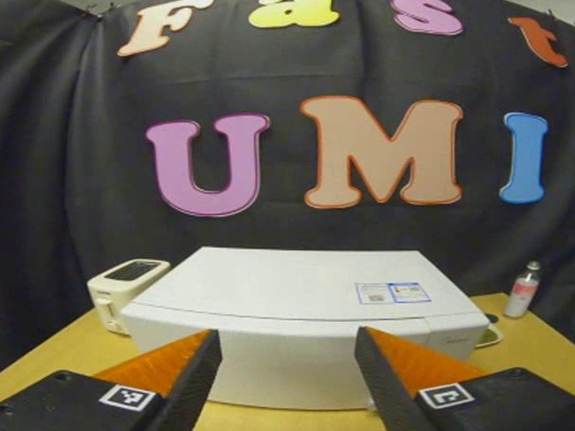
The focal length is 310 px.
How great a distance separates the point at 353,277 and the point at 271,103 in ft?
1.523

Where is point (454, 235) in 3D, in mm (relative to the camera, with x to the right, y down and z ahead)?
(396, 53, 640)

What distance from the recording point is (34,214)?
58.0 cm

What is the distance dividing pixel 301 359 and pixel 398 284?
0.181 m

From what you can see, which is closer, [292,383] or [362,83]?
[292,383]

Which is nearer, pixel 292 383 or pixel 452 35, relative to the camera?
pixel 292 383

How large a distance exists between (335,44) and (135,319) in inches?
29.52

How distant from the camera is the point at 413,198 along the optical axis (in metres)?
0.636

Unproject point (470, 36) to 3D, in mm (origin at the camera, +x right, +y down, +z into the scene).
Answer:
(422, -472, 485)

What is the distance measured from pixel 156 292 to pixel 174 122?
482 millimetres

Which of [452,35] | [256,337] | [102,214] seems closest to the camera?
[256,337]

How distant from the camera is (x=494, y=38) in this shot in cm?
45.6

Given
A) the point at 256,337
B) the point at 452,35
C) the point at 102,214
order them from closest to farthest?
the point at 256,337 < the point at 452,35 < the point at 102,214

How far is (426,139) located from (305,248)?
1.288 ft

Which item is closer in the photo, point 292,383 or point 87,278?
point 292,383

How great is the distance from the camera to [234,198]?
26.26 inches

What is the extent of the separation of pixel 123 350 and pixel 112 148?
1.872ft

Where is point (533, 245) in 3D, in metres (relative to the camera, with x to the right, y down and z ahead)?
(0.621, 0.085, 0.573)

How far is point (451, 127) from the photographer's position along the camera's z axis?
584 millimetres

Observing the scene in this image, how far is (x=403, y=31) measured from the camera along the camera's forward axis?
551 millimetres

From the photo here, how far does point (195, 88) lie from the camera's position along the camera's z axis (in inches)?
25.70

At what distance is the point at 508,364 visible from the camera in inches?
16.22

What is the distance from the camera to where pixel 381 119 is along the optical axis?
629 mm
